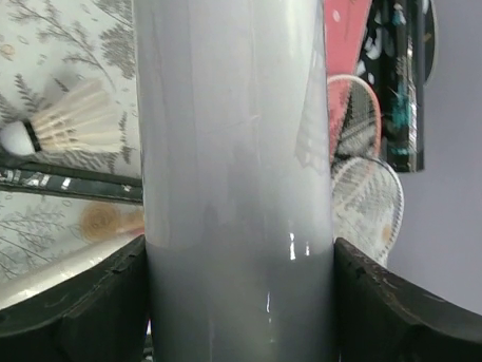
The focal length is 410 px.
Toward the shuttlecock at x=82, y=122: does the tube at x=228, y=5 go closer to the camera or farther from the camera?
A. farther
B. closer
A

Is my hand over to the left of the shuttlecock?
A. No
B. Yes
A

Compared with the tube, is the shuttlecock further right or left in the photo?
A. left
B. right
A

